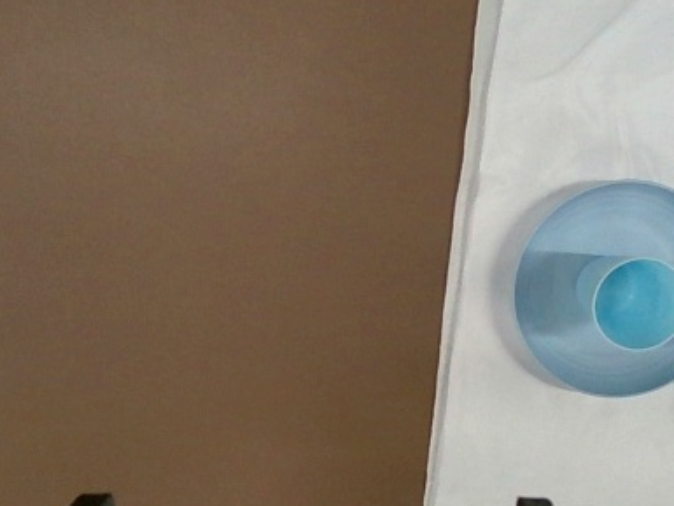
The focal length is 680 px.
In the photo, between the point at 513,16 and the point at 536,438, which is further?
the point at 536,438

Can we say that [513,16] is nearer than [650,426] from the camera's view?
Yes

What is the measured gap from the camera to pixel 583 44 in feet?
1.954

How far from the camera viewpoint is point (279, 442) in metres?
0.649

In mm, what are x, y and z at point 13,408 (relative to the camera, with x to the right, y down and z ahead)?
(-312, 150, 654)

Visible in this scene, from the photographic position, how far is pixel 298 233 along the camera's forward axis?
2.056 feet

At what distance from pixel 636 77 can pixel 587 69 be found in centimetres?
4.5

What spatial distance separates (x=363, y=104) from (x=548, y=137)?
0.169m

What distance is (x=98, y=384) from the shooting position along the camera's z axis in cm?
64.9

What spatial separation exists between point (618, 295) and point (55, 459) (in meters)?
0.551

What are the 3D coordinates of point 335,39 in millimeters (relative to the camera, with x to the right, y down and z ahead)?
(-1, -188, 605)

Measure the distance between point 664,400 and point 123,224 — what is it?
1.756 feet

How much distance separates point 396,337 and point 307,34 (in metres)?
0.285

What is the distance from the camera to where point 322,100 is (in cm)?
61.2

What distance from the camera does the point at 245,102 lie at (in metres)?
0.614

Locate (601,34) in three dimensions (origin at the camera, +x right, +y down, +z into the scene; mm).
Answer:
(232, -192, 594)

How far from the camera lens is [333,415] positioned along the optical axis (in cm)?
64.5

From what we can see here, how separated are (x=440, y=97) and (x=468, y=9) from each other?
78mm

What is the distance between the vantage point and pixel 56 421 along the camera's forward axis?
0.654 metres

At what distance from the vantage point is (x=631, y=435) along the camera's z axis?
2.085 ft
